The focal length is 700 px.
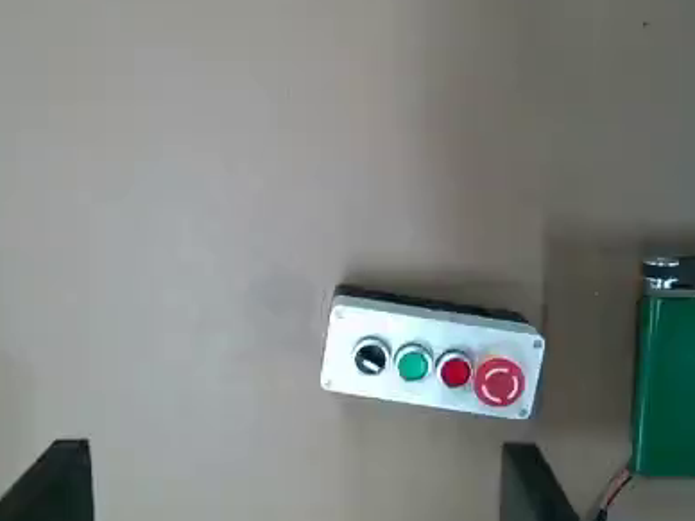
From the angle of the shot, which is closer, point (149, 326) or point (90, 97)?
point (90, 97)

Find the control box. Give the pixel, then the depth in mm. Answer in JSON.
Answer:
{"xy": [430, 362], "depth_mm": 546}

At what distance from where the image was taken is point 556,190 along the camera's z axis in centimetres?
59.3

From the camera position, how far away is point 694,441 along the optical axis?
0.569 m

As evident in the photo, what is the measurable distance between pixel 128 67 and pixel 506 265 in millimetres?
363

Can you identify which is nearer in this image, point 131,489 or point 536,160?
point 536,160

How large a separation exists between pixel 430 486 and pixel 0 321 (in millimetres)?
416

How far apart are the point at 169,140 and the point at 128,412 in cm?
25.0

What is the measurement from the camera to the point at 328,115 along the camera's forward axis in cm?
58.0

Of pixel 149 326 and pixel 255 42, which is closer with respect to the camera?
pixel 255 42

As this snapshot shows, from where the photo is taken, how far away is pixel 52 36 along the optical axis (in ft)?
1.858

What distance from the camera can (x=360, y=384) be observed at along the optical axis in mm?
553

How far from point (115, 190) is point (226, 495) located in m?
0.296

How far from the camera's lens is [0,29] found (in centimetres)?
56.5

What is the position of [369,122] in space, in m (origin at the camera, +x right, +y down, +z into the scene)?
(0.019, -0.116, 0.581)

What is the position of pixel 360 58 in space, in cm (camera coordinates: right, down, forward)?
(1.1, -16.8, 57.0)

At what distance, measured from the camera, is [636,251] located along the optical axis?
1.980 feet

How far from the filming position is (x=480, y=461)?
642mm
